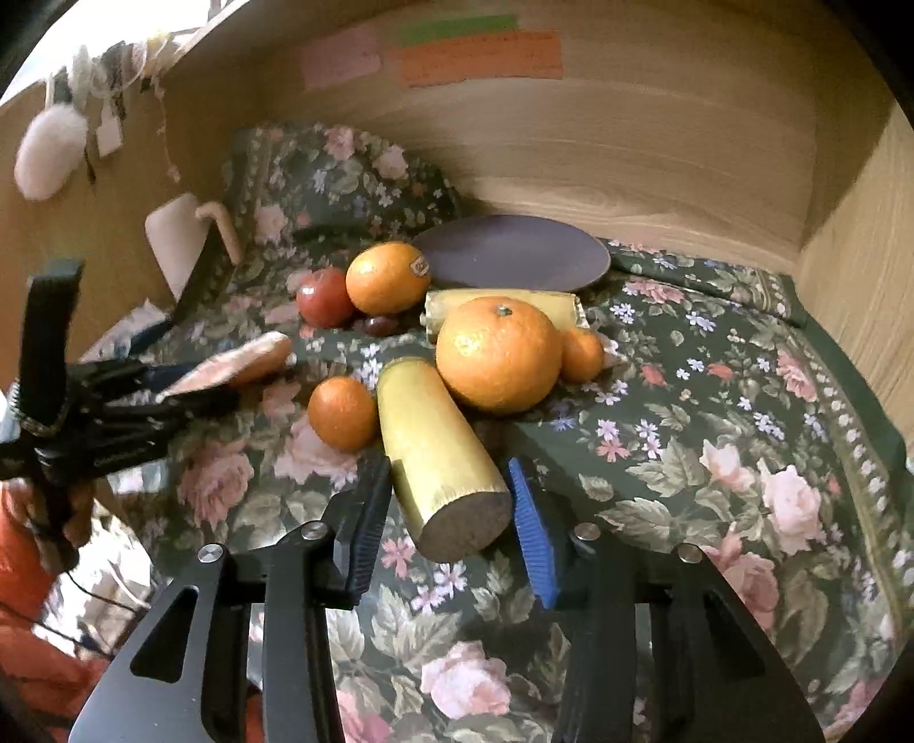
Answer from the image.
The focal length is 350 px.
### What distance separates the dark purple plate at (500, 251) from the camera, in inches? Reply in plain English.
From the viewpoint of this photo, the dark purple plate at (500, 251) is 13.5 in away.

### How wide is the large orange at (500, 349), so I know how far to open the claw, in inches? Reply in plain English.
In reality, the large orange at (500, 349) is 2.5 in wide.

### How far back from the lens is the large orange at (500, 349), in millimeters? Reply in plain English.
The camera is separated from the large orange at (500, 349) by 160 mm.

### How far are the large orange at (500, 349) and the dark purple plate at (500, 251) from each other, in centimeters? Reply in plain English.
Taking depth into account, the large orange at (500, 349) and the dark purple plate at (500, 251) are 21.8 cm apart.

